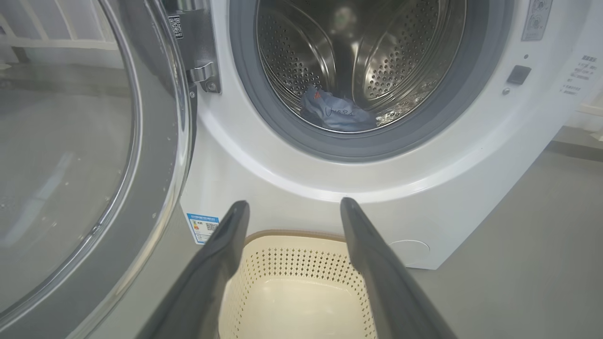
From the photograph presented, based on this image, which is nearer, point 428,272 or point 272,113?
point 272,113

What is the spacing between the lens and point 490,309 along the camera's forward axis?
0.47 metres

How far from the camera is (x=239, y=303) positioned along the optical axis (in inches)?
16.35

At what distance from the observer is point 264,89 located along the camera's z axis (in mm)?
308

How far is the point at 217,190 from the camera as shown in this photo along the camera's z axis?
403 millimetres

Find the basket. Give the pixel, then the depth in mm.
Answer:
(301,287), 495 mm

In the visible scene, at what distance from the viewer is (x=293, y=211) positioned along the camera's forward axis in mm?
424

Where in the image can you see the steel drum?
(358,52)

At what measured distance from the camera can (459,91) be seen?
29.8 cm

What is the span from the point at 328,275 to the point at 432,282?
0.24 meters

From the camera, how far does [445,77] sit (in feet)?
1.07

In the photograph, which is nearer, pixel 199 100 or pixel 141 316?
pixel 199 100

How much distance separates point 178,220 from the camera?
576 mm

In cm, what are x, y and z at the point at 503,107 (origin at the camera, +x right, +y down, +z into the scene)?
(27.0, -7.5, 30.2)

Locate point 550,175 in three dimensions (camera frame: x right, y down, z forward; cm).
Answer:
(100.1, 5.2, 89.1)

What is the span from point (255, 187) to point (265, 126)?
0.11 metres

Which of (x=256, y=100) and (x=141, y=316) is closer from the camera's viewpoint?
(x=256, y=100)

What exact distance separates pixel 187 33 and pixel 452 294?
66.8 cm

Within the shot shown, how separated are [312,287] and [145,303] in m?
0.34
